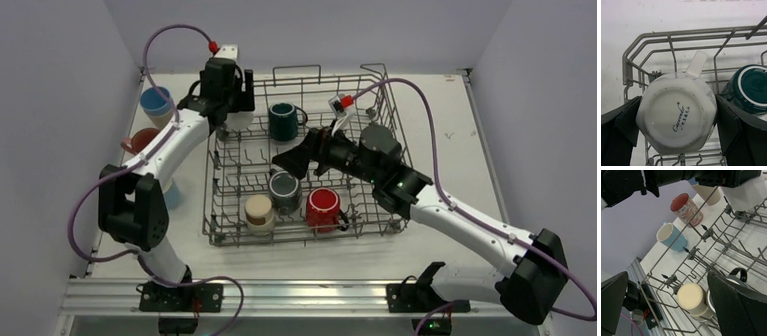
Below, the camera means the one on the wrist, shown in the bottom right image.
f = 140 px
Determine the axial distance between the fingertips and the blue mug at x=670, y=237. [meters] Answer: 0.277 m
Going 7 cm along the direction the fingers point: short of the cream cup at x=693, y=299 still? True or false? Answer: False
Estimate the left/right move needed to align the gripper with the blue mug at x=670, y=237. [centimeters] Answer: Right by 1.0 cm
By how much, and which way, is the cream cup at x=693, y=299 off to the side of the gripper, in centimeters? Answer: Right by 5.6 cm
